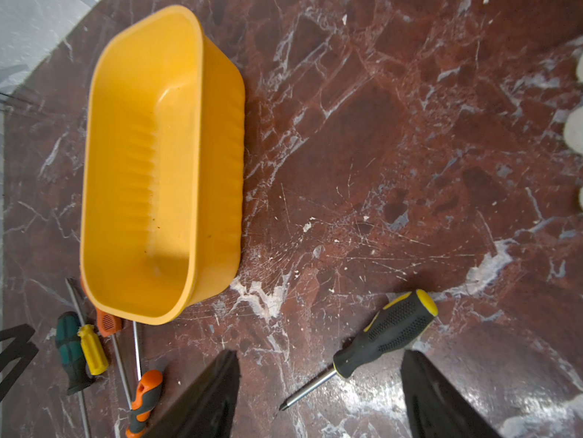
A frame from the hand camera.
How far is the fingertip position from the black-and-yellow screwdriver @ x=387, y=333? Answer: 8.4 cm
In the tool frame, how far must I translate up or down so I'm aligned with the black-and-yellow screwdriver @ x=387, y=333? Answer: 4.8 cm down
